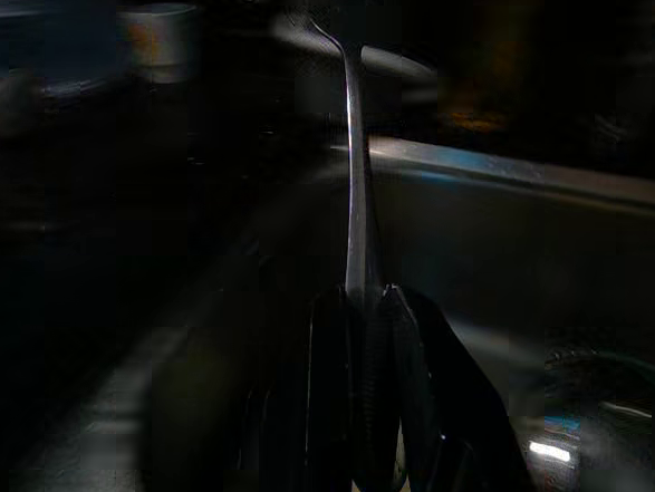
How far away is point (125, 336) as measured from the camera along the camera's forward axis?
22.7 cm

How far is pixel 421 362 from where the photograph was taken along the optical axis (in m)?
0.076

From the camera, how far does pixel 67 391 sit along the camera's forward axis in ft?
0.664

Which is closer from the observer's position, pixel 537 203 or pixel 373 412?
pixel 373 412

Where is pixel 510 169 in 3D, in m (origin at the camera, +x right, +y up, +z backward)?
(0.144, 0.061, -0.349)

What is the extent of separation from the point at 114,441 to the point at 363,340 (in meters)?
0.153

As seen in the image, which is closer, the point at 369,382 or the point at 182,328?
the point at 369,382

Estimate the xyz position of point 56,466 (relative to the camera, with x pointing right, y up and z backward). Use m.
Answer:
(-0.107, -0.087, -0.179)

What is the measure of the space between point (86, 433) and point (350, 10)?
20.3cm

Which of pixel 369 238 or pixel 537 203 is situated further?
pixel 537 203

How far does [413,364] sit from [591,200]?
32.3 cm

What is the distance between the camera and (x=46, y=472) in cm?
17.8

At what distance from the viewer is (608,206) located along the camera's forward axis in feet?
1.098

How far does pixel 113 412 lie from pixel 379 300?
0.517 feet

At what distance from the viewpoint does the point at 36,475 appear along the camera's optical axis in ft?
0.578

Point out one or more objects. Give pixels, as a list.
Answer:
- fork [353, 182]

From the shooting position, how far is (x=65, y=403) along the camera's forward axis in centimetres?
19.8

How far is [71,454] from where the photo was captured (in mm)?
184
